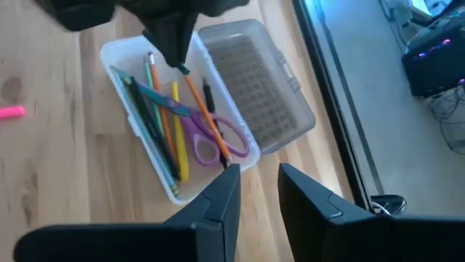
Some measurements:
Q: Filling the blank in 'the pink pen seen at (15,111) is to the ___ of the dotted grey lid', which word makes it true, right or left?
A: Left.
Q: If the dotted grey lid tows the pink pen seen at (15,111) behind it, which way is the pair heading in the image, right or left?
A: Right.
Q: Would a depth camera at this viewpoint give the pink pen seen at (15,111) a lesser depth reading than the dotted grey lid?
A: Yes.
